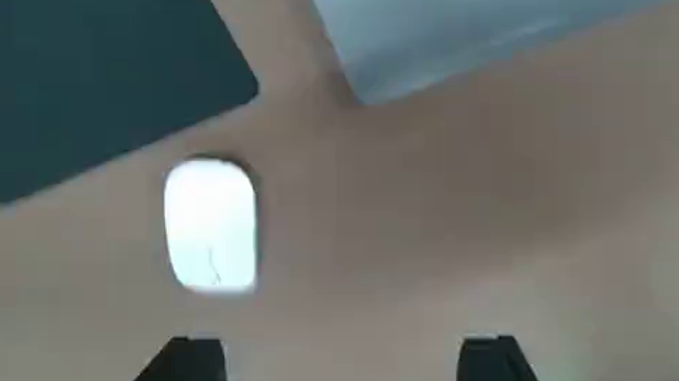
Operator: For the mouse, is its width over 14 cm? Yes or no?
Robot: No
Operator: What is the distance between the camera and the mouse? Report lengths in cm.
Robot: Around 36.8 cm
